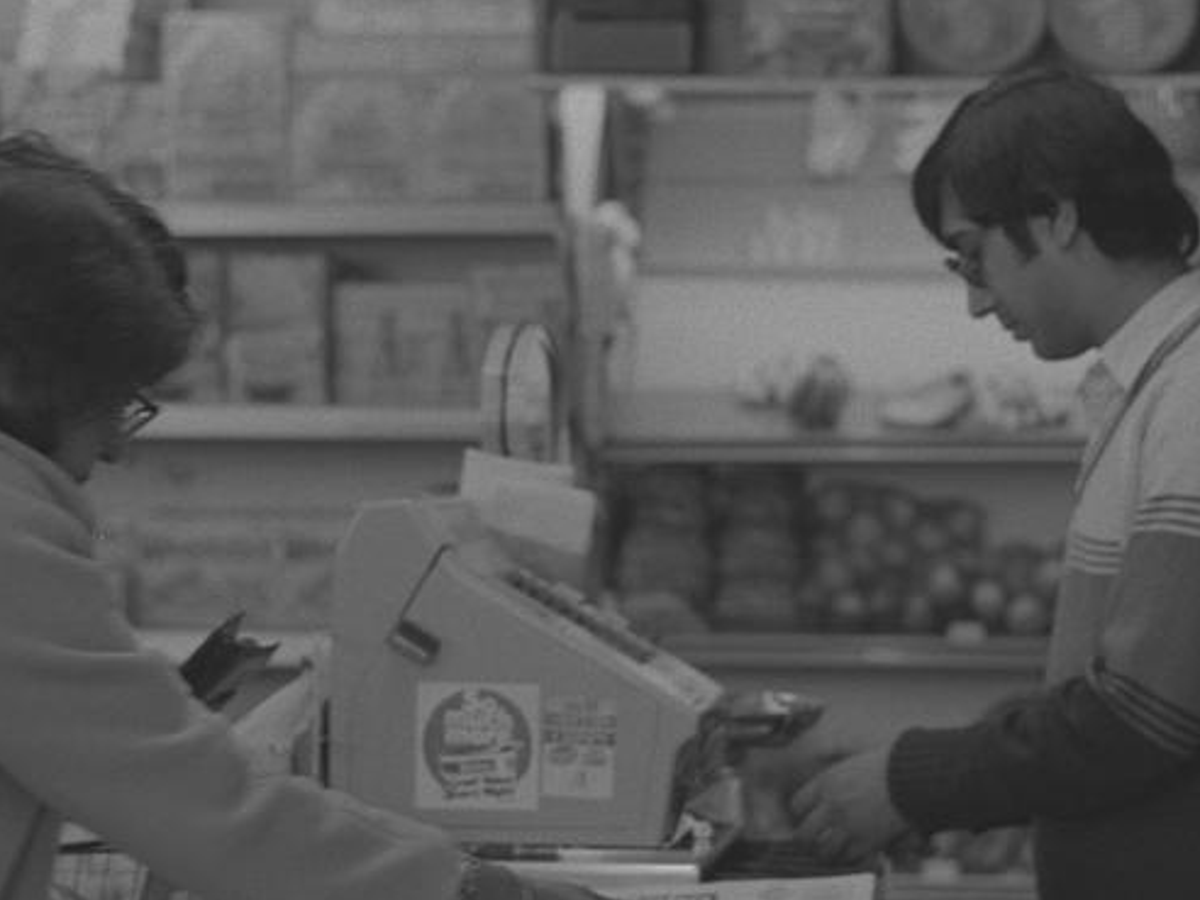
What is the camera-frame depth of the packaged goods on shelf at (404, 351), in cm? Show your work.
Edge pixels: (330, 345), (478, 346)
True size across the line of sight ≈ 33.4 cm
Size in the image = √((478 − 330)² + (346 − 345)²) = 148 px
Focal length ≈ 3020 px
Depth = focal length × true size / size in the image = 3020 × 33.4 / 148 = 681.5 cm
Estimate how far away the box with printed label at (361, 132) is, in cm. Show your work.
Edge pixels: (288, 139), (419, 139)
True size across the line of sight ≈ 29.6 cm
Size in the image = 419 − 288 = 131 px
Depth = focal length × true size / size in the image = 3020 × 29.6 / 131 = 682.4 cm
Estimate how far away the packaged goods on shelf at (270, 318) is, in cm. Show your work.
Edge pixels: (276, 250), (276, 403)
True size across the line of sight ≈ 34.8 cm
Size in the image = 403 − 250 = 153 px
Depth = focal length × true size / size in the image = 3020 × 34.8 / 153 = 686.9 cm
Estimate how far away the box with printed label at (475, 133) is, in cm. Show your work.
Edge pixels: (399, 142), (550, 142)
True size across the line of sight ≈ 34.2 cm
Size in the image = 550 − 399 = 151 px
Depth = focal length × true size / size in the image = 3020 × 34.2 / 151 = 684.0 cm
